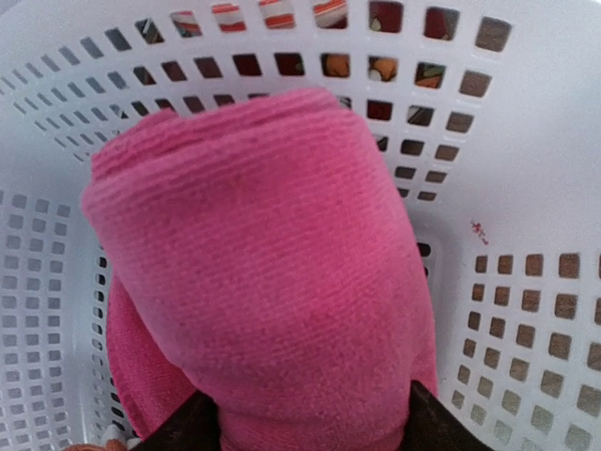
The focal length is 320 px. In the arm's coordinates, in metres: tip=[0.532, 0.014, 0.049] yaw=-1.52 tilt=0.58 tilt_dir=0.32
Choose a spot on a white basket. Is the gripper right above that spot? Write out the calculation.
White basket: pixel (505, 209)
Spot straight below the gripper: (311, 399)
Gap right in the image ~ 0.061 m
Gap up in the image ~ 0.060 m
Image right, in the arm's axes = (cos(yaw), sin(yaw)) = (cos(-1.52), sin(-1.52)) = (0.051, -0.999)
Image up, in the arm's axes = (-sin(yaw), cos(yaw)) = (0.999, 0.051)
Move = gap right * image right + gap up * image up = 0.061 * (0.051, -0.999) + 0.060 * (0.999, 0.051) = (0.063, -0.058) m
Target = tip + move = (0.532, 0.014) + (0.063, -0.058) = (0.595, -0.044) m
Distance to move = sqrt(0.063**2 + (-0.058)**2) = 0.086 m
Lined up (within 0.02 m)? 0.086 >= 0.02, so no
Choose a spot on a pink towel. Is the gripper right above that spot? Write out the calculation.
Pink towel: pixel (251, 225)
Spot straight below the gripper: (311, 399)
Gap right in the image ~ -0.004 m
Gap up in the image ~ 0.049 m
Image right, in the arm's axes = (cos(yaw), sin(yaw)) = (cos(-1.52), sin(-1.52)) = (0.051, -0.999)
Image up, in the arm's axes = (-sin(yaw), cos(yaw)) = (0.999, 0.051)
Move = gap right * image right + gap up * image up = -0.004 * (0.051, -0.999) + 0.049 * (0.999, 0.051) = (0.049, 0.006) m
Target = tip + move = (0.532, 0.014) + (0.049, 0.006) = (0.581, 0.020) m
Distance to move = sqrt(0.049**2 + 0.006**2) = 0.049 m
Lined up (within 0.02 m)? 0.049 >= 0.02, so no
